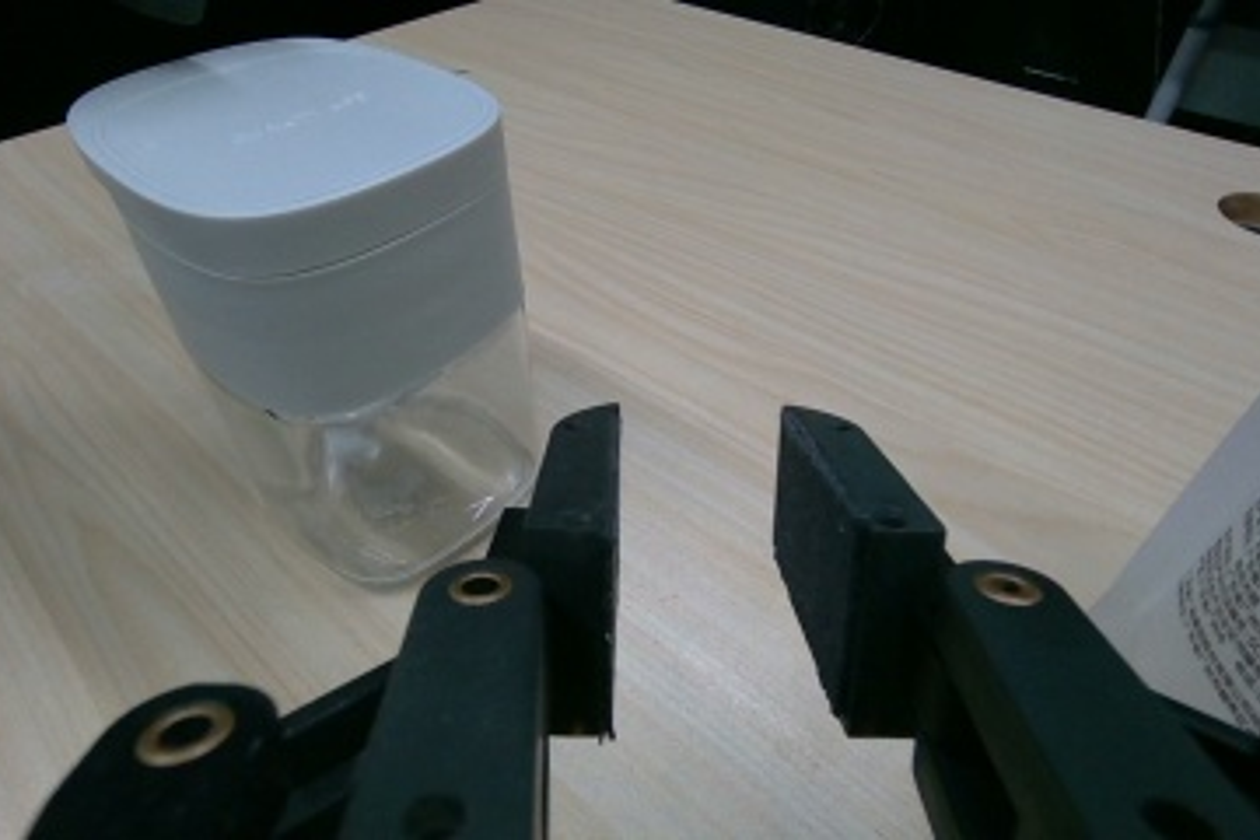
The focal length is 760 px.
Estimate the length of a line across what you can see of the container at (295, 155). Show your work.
True size: about 7.4 cm
Edge pixels: (198, 362), (508, 200)
Apparent size = sqrt((508 - 198)^2 + (362 - 200)^2) = 350 px
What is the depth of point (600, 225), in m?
0.35
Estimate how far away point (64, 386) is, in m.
0.27
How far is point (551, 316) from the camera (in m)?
0.30
